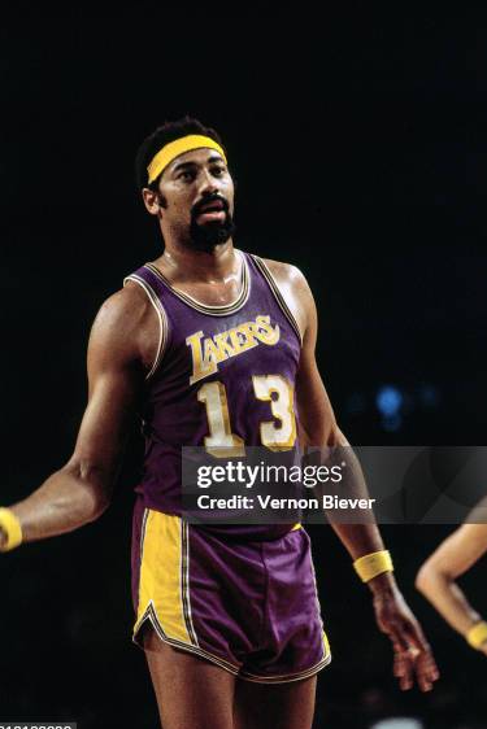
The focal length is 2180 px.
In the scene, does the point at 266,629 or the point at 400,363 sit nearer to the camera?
the point at 266,629

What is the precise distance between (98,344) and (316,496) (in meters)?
0.83

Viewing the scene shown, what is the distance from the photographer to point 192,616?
5.13m

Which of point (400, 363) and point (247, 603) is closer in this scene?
point (247, 603)

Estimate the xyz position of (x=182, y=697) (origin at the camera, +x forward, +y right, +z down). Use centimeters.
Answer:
(500, -14, 76)

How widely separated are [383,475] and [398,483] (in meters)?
0.13

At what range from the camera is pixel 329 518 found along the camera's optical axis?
593cm

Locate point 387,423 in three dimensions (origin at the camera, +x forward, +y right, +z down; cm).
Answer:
(812, 54, 22)

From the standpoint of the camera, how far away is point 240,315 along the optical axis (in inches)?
221

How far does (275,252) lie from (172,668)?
3.33 m

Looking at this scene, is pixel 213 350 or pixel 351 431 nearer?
pixel 213 350

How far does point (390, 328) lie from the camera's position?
26.8 ft

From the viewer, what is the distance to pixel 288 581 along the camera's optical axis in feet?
17.7

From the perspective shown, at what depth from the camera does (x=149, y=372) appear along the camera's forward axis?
5410mm

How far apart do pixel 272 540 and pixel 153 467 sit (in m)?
0.35

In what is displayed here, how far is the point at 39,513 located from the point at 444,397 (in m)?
3.40

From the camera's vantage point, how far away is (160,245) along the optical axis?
8154 mm

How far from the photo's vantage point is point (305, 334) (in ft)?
19.2

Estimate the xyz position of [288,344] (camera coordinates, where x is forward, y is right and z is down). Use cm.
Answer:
(563, 12, -5)

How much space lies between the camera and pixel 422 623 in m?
8.44

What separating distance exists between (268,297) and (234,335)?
257 millimetres
